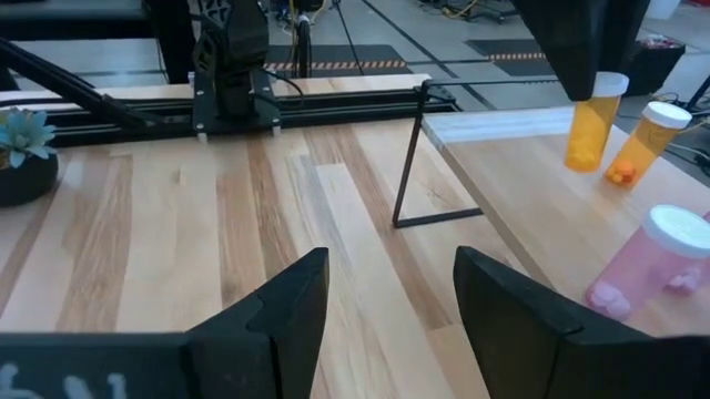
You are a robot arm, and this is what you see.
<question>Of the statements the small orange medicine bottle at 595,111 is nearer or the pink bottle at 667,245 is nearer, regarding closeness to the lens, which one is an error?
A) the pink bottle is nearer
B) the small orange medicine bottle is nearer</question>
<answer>B)</answer>
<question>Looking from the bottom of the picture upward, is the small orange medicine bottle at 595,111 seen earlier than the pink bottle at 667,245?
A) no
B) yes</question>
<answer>A)</answer>
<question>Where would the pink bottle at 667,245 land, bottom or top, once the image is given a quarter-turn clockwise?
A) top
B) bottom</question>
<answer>B)</answer>
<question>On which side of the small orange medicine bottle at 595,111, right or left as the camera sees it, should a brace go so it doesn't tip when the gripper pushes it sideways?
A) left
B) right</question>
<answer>B)</answer>
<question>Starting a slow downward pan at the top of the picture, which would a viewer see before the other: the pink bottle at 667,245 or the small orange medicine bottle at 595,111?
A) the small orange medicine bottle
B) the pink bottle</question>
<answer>A)</answer>
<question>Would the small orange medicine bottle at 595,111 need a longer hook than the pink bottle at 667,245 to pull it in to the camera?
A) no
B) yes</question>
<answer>B)</answer>
